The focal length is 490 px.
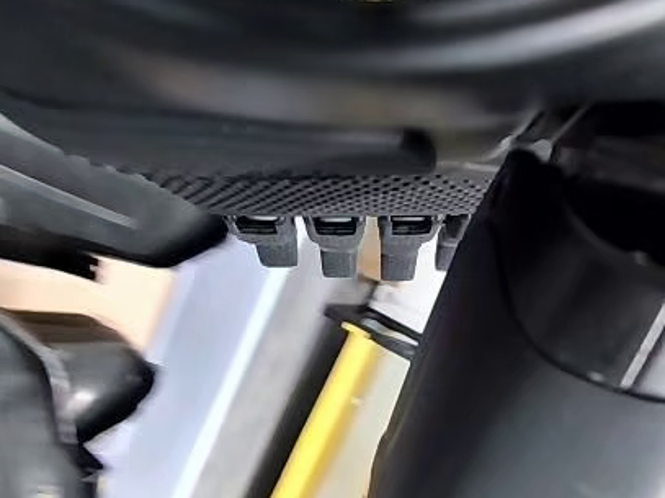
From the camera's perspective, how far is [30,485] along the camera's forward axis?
1.108 feet

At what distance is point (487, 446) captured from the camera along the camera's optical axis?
0.058m

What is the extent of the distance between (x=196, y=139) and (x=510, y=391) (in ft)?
0.153

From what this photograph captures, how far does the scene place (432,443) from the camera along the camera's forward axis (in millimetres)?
64

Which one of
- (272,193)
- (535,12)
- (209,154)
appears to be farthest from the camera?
(272,193)

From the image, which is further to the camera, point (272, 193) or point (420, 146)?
point (272, 193)

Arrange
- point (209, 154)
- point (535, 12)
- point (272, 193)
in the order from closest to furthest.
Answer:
point (535, 12) < point (209, 154) < point (272, 193)

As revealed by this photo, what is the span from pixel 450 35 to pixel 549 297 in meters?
0.028

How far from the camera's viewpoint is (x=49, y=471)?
345 millimetres

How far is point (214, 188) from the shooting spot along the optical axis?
9.1 cm

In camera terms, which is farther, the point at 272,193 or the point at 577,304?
the point at 272,193

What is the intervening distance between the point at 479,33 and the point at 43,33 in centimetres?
4.0

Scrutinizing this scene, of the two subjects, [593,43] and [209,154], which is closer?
[593,43]

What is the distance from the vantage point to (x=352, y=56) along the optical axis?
0.155 feet

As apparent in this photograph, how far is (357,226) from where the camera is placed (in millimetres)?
127

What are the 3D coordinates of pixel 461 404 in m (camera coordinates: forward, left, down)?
(0.060, -0.016, 0.020)

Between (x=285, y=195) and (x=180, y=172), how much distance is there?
0.022 meters

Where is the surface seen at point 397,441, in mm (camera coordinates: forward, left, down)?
(71, -10, 29)

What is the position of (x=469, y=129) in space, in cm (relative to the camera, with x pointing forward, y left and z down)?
(5.4, -1.5, -1.3)

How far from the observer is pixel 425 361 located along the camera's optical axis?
6.7cm

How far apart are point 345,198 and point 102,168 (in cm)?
27.4

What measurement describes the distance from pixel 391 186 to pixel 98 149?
42 millimetres

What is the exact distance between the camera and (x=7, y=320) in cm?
29.5
